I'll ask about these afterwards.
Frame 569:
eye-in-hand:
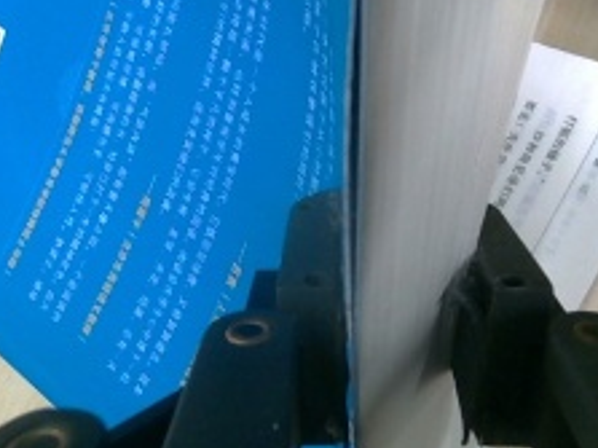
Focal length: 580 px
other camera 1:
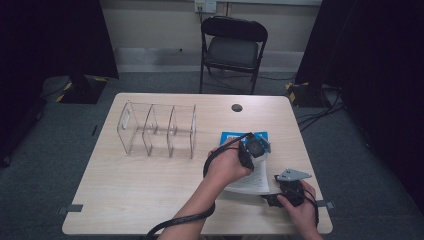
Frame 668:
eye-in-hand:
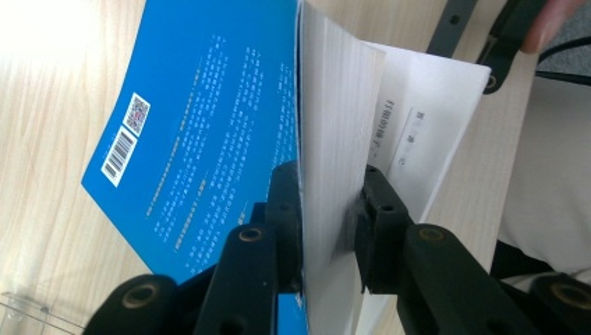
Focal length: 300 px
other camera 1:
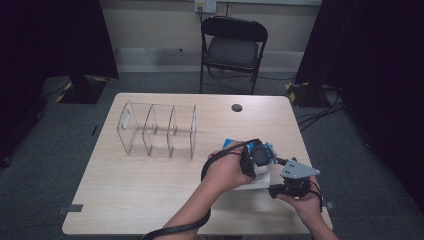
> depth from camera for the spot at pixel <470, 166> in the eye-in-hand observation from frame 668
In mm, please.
232
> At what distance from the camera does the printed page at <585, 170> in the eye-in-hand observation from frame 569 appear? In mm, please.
181
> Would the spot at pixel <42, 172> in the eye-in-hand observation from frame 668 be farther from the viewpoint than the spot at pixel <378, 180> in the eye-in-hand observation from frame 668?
yes
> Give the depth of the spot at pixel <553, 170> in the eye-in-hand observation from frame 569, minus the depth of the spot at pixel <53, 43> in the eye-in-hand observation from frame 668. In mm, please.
-99
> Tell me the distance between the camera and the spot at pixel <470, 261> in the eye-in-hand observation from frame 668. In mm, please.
63
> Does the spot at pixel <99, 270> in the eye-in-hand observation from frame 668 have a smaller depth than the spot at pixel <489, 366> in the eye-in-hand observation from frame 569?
no
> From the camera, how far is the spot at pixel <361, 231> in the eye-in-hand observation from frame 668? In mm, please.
88
